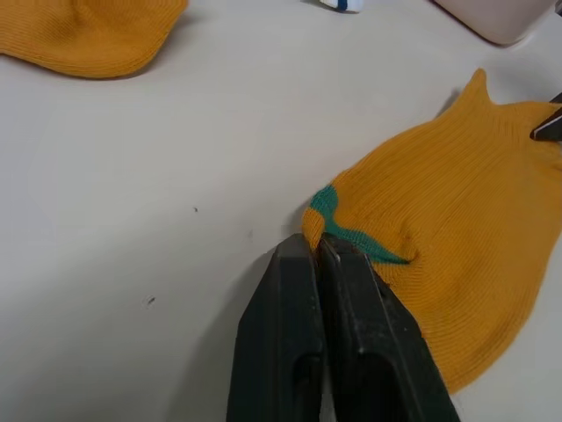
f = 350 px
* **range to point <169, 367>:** 7.6 cm.
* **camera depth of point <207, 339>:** 8.2 cm.
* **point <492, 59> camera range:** 28.1 cm.
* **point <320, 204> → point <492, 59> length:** 26.6 cm.
